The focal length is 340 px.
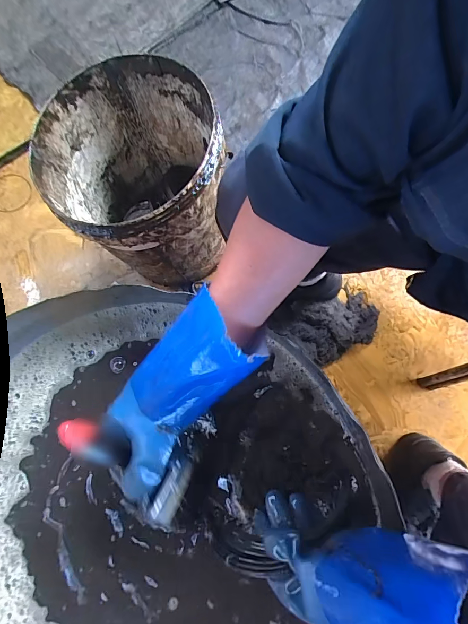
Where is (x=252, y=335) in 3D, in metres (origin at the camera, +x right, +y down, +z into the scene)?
(0.017, 0.022, 0.323)

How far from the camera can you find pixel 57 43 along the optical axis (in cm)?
96.7

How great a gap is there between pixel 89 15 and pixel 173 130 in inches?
23.06

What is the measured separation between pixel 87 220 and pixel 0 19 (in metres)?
0.93

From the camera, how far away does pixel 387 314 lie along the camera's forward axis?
732mm

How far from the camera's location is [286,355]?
17.18 inches

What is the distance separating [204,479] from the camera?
0.41 meters

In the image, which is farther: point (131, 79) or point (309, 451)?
point (131, 79)

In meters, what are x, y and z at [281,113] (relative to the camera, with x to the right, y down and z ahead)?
(0.037, -0.156, 0.266)

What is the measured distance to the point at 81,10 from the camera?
0.94 meters

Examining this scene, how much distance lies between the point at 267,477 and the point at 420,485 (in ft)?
1.10

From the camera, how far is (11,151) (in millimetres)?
890

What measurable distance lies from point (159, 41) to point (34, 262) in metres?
0.65

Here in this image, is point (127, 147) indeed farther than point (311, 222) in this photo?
Yes

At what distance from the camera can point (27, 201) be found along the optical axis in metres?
0.88

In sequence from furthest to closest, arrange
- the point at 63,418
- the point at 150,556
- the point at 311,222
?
the point at 63,418 > the point at 150,556 > the point at 311,222

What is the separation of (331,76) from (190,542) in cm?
47.4

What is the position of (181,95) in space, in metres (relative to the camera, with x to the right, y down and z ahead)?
(-0.092, -0.381, 0.596)

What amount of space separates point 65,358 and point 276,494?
1.059 ft

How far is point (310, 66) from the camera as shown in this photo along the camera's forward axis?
0.81m

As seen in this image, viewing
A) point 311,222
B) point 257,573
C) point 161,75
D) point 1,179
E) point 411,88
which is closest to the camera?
point 411,88

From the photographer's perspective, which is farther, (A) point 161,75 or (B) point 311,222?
(A) point 161,75

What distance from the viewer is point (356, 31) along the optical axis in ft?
0.72
